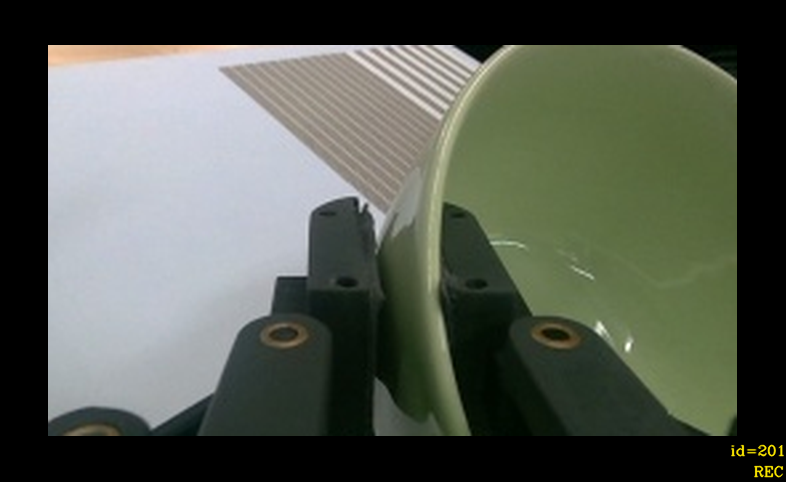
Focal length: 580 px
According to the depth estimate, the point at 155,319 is 27.6 centimetres from the camera.
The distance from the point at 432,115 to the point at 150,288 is 32.8 centimetres.
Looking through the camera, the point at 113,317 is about 27.0 centimetres away.
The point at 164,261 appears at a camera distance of 30.6 centimetres.
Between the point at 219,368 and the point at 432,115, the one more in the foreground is the point at 219,368.
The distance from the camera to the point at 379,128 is 49.0 centimetres.
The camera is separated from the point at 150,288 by 29.0 centimetres.
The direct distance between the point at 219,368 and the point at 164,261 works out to 7.6 centimetres.
